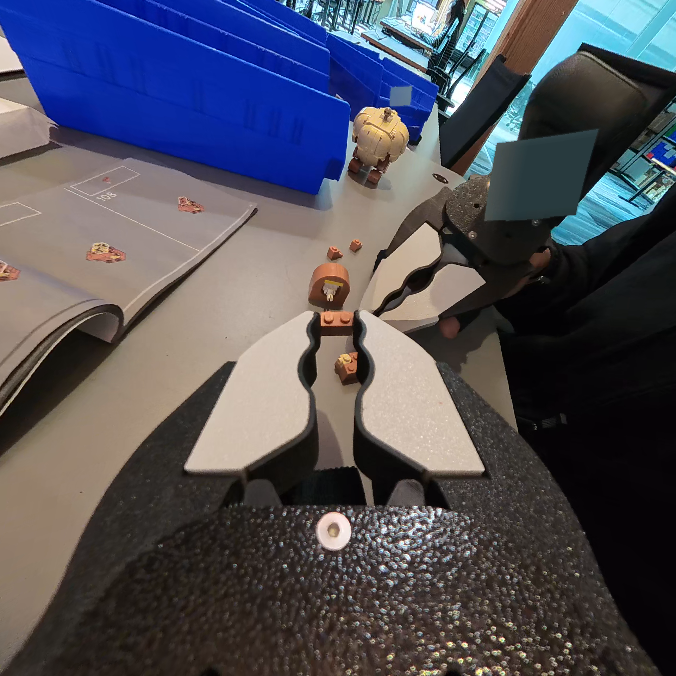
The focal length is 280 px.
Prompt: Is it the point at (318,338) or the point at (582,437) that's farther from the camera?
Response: the point at (582,437)

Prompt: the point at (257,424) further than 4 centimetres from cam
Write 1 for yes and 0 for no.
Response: 1

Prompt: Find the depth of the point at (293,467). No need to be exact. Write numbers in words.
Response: seven centimetres

